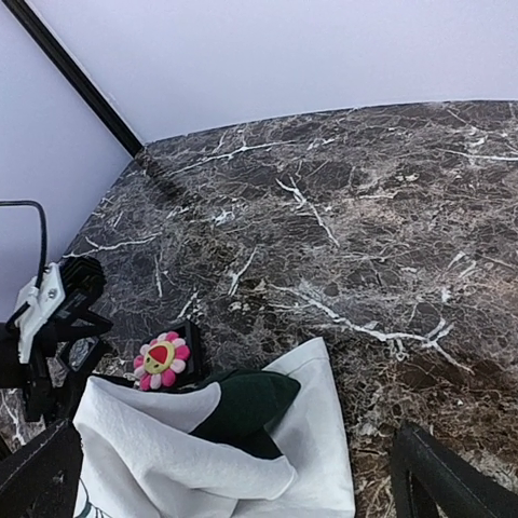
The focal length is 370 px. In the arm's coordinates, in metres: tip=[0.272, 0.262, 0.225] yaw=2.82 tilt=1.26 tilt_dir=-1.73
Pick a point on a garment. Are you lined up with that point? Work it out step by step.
Garment: pixel (146, 469)
Where the gripper would land if it went straight down: (363, 501)
Offset right in the image ≈ -0.088 m
Offset up in the image ≈ 0.011 m
Image right, in the arm's axes = (cos(yaw), sin(yaw)) = (cos(2.82), sin(2.82)) = (-0.949, 0.316)
Image up, in the arm's axes = (-sin(yaw), cos(yaw)) = (-0.316, -0.949)
Move = offset right · image right + offset up · image up = -0.088 · (-0.949, 0.316) + 0.011 · (-0.316, -0.949) = (0.080, -0.038) m
Goal = tip + move = (0.272, 0.262) + (0.080, -0.038) = (0.352, 0.224) m
Distance to move = √(0.080² + (-0.038)²) = 0.089 m
Lined up (within 0.02 m)? 0.089 ≥ 0.02, so no
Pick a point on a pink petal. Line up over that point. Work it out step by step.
Pink petal: pixel (167, 377)
Where the gripper would land if it went straight down: (363, 501)
Offset right in the image ≈ -0.170 m
Offset up in the image ≈ 0.136 m
Image right, in the arm's axes = (cos(yaw), sin(yaw)) = (cos(2.82), sin(2.82)) = (-0.949, 0.316)
Image up, in the arm's axes = (-sin(yaw), cos(yaw)) = (-0.316, -0.949)
Move = offset right · image right + offset up · image up = -0.170 · (-0.949, 0.316) + 0.136 · (-0.316, -0.949) = (0.118, -0.183) m
Goal = tip + move = (0.272, 0.262) + (0.118, -0.183) = (0.390, 0.079) m
Distance to move = √(0.118² + (-0.183)²) = 0.218 m
Already lined up (within 0.02 m)? 0.218 ≥ 0.02, so no
